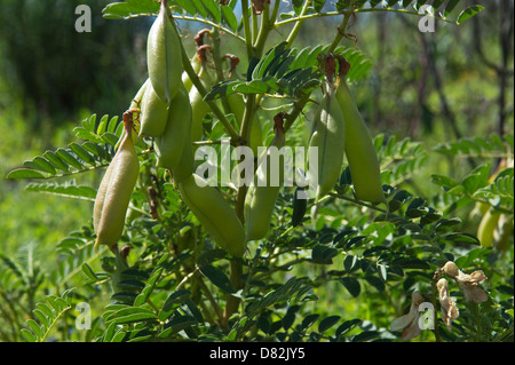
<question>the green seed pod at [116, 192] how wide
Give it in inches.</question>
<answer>0.6</answer>
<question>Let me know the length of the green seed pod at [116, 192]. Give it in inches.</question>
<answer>2.4</answer>
